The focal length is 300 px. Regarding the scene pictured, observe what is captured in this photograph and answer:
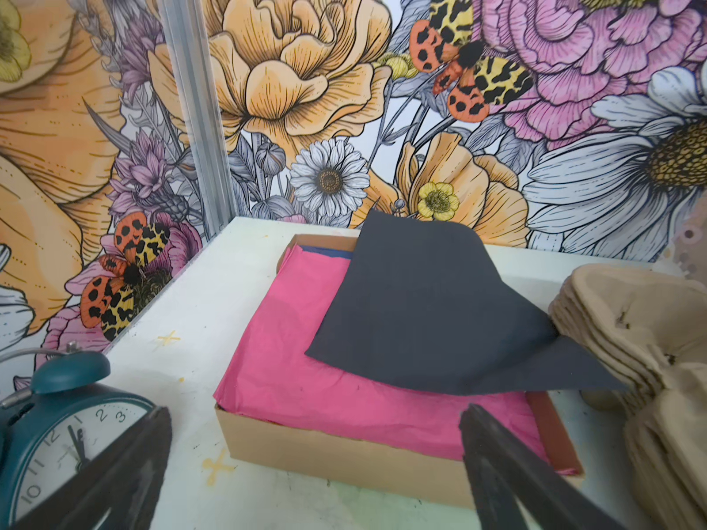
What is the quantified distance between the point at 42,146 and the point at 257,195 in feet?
0.968

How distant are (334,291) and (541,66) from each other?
34.1cm

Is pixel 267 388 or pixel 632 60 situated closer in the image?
pixel 267 388

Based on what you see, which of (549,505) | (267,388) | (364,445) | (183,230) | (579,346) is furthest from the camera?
(183,230)

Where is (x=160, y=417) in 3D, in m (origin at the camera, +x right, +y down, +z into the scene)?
(-0.056, 0.041, 0.082)

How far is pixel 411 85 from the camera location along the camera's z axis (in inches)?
15.34

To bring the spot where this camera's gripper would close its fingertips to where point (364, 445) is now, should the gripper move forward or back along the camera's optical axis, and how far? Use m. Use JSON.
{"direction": "forward", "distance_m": 0.080}

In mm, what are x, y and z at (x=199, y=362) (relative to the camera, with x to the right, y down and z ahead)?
(-144, 85, 264)

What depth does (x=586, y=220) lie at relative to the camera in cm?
45.3

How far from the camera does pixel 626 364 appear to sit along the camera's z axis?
22.4 centimetres

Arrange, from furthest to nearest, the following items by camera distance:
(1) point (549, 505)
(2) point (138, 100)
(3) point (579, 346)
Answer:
(2) point (138, 100)
(3) point (579, 346)
(1) point (549, 505)

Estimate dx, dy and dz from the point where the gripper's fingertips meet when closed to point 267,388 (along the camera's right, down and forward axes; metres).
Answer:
(-0.049, 0.033, 0.112)

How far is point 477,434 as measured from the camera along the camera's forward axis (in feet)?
0.319

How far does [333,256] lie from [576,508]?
286 millimetres

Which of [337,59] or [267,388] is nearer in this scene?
[267,388]

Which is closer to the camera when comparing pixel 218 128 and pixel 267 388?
pixel 267 388

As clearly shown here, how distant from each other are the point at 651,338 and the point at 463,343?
16.3cm

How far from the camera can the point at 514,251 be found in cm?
44.2

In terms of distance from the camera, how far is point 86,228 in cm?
27.8

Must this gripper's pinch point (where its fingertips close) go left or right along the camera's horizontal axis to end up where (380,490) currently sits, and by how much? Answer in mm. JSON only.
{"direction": "right", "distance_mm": 29}

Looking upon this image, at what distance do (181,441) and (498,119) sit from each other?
0.470 metres

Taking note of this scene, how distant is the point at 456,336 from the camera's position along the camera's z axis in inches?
10.04

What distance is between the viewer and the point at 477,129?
0.409 metres

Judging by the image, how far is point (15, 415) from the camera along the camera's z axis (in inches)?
5.44

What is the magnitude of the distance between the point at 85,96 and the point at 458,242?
1.312ft

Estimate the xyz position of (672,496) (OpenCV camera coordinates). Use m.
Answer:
(0.160, 0.110, 0.178)

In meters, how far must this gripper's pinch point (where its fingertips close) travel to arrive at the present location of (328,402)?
0.122
